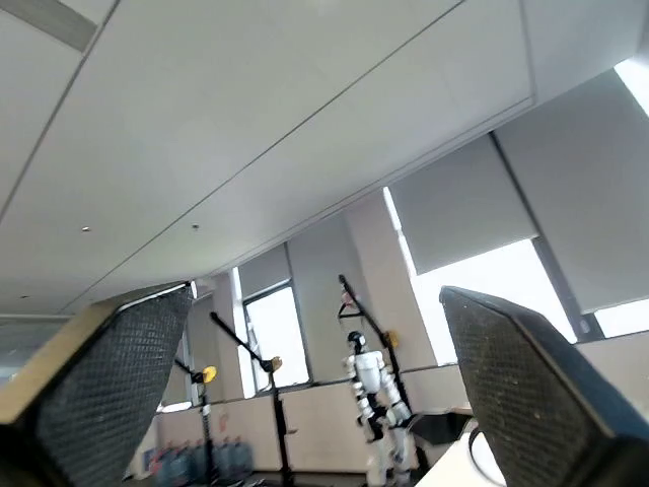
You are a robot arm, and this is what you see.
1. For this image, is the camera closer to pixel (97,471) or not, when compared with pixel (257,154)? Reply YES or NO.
YES.
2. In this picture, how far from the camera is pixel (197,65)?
1.49 m.
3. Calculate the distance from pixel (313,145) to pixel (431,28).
0.94 m.
